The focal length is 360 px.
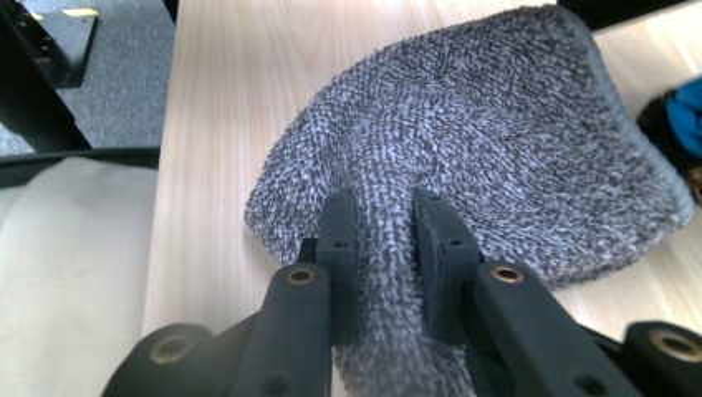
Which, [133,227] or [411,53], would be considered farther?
[133,227]

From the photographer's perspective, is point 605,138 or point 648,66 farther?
point 648,66

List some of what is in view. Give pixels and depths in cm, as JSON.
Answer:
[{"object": "nubby grey cloth", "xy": [497, 141], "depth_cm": 15.1}]

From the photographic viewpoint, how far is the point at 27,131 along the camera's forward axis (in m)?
0.309

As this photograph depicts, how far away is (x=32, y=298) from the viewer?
0.168 m

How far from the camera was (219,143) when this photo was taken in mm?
166

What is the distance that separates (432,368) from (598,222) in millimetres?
80

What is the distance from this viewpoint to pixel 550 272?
0.101 m

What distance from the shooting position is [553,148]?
14.7cm

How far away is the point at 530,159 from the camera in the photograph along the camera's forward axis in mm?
145

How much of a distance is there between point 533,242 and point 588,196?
0.121 ft

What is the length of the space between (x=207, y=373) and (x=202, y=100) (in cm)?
15.4

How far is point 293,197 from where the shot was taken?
12.3cm

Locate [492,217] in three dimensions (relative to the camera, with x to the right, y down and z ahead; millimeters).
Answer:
(48, 7, 121)

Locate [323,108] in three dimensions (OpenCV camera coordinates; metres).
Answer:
(-0.012, -0.039, 0.156)

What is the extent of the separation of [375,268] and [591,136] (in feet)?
0.382

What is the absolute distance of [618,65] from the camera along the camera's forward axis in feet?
0.604
